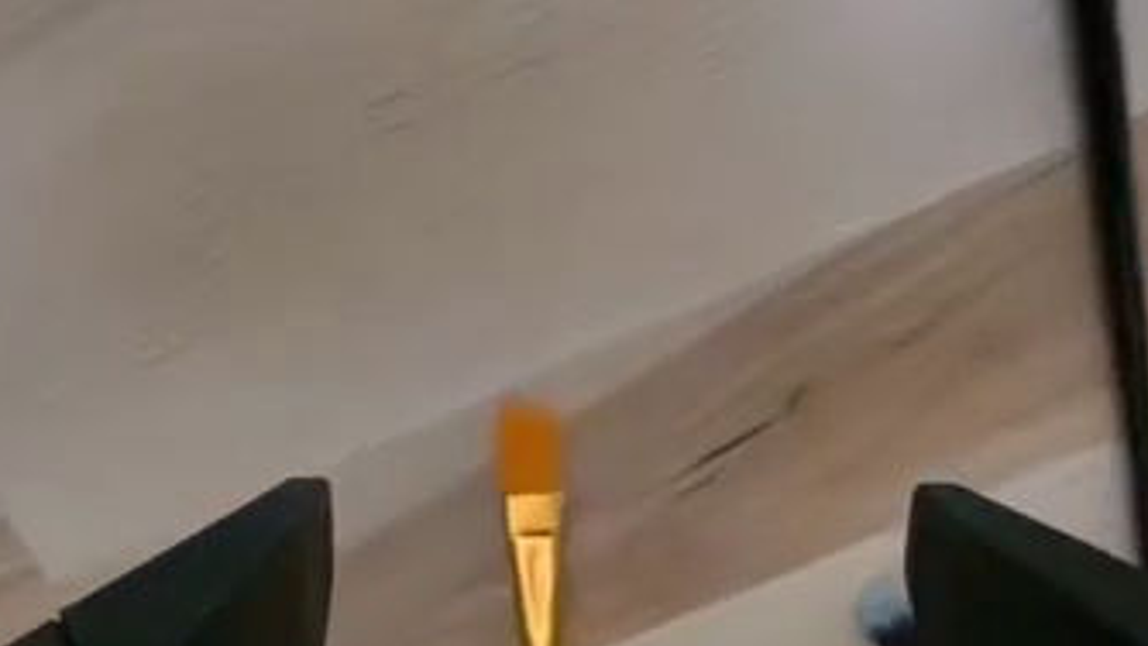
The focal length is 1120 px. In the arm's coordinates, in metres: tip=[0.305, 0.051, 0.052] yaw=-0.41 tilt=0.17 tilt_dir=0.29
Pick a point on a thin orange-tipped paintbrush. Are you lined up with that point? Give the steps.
Thin orange-tipped paintbrush: pixel (531, 438)
Going straight down, the gripper lands at: (544, 411)
Error right in the picture ~ -0.002 m
Error up in the picture ~ -0.004 m
Picture right, in the arm's axes = (cos(yaw), sin(yaw)) = (cos(-0.41), sin(-0.41)) = (0.917, -0.399)
Picture up, in the arm's axes = (-sin(yaw), cos(yaw)) = (0.399, 0.917)
Move = error right * picture right + error up * picture up = -0.002 * (0.917, -0.399) + (-0.004) * (0.399, 0.917) = (-0.003, -0.003) m
New position = tip + move = (0.305, 0.051) + (-0.003, -0.003) = (0.302, 0.048) m
Distance to move = sqrt((-0.003)**2 + (-0.003)**2) = 0.004 m
Lined up (within 0.02 m)? 0.004 < 0.02, so yes
